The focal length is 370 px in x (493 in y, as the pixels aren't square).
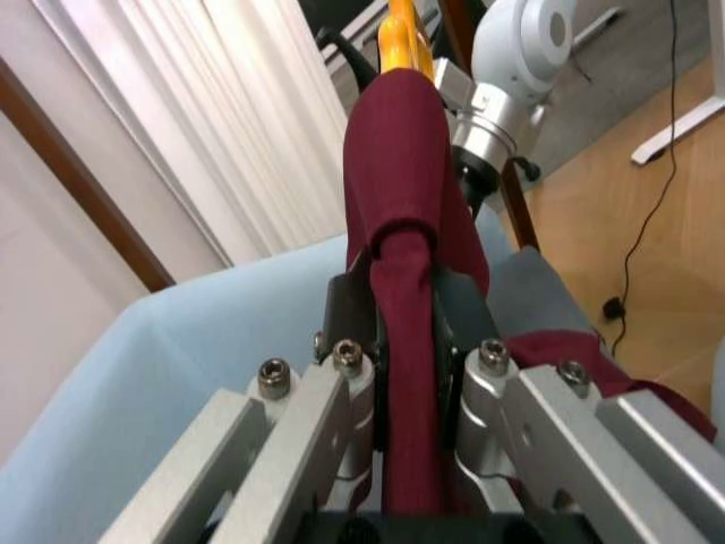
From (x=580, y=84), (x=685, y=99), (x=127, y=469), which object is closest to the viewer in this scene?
(x=127, y=469)

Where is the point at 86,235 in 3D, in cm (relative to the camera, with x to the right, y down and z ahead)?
(-58.4, -6.6, 77.1)

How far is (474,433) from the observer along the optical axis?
0.092 meters

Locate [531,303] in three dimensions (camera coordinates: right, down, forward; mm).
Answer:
(291, 34, 612)

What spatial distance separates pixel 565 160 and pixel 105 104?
1574 millimetres

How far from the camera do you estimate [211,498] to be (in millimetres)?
70

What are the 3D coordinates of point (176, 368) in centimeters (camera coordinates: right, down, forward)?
(-32.0, 12.1, 63.3)

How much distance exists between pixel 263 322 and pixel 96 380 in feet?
0.818

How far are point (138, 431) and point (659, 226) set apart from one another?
1298mm

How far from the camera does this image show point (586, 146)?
4.602 ft

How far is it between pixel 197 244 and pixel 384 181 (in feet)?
3.683

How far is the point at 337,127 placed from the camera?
3.536 feet

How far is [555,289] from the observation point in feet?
2.041

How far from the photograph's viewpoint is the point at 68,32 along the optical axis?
3.035 feet

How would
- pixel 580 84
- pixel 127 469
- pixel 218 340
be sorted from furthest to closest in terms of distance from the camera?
pixel 580 84 > pixel 218 340 > pixel 127 469

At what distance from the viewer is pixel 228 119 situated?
1.000 metres

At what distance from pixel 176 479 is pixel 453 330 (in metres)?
0.069

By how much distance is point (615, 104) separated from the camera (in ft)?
4.732

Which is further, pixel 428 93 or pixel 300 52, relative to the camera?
pixel 300 52

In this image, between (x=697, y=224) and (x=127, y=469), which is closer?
(x=127, y=469)

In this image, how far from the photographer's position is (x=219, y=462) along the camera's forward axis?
0.234 ft

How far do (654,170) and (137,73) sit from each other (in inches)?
60.68

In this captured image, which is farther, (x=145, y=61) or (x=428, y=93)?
(x=145, y=61)
